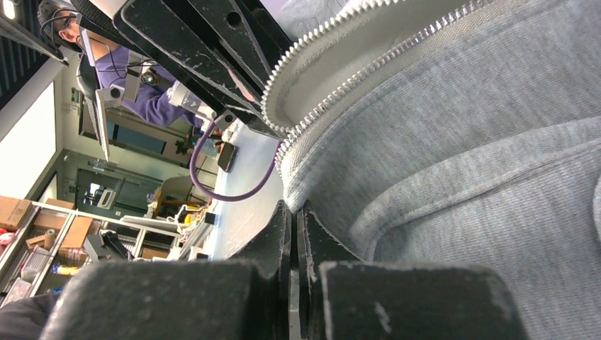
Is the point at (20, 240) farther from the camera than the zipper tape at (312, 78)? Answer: Yes.
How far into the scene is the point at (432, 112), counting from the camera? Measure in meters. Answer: 0.122m.
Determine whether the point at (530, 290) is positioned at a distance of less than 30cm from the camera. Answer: Yes.
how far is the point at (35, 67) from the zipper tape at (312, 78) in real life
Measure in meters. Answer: 5.235m.
